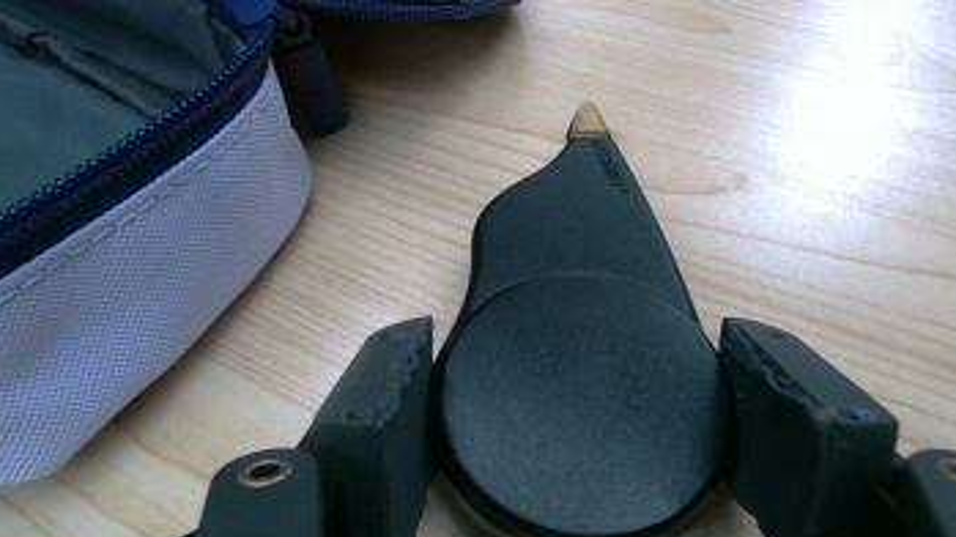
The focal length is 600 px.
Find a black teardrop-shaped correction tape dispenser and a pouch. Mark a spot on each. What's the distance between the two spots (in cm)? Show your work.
Black teardrop-shaped correction tape dispenser: pixel (582, 401), depth ≈ 8.2 cm
Pouch: pixel (130, 171), depth ≈ 8.9 cm
Difference across the image ≈ 7.5 cm
Depth difference = 8.9 − 8.2 = 0.7 cm
Straight-line distance = √(difference across the image² + depth difference²) = √(7.5² + 0.7²) = 7.5 cm
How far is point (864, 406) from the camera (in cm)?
6.7
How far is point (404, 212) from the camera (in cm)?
13.7
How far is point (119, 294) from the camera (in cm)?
9.4
